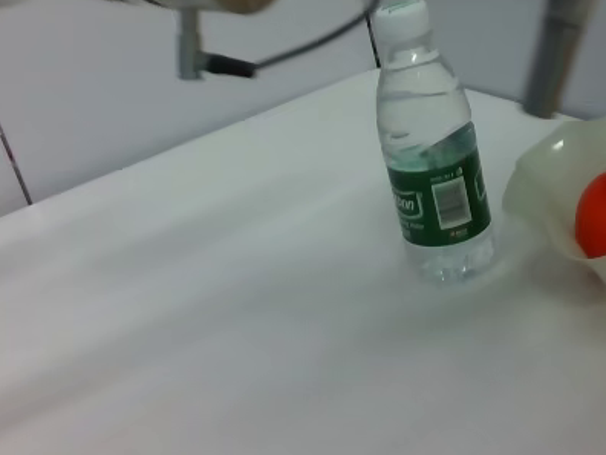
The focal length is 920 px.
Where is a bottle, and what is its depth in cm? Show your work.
Pixel: (426, 130)
Edge pixels: (401, 4), (456, 280)
Span in pixels = √((456 − 401)² + (280 − 4)²) = 281 px
Physical span ≈ 18.0 cm
Depth = focal length × physical span ÷ span in pixels = 920 × 18.0 ÷ 281 = 58.9 cm
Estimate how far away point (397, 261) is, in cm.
63.8
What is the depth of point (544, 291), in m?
0.564
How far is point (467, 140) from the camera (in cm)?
57.0
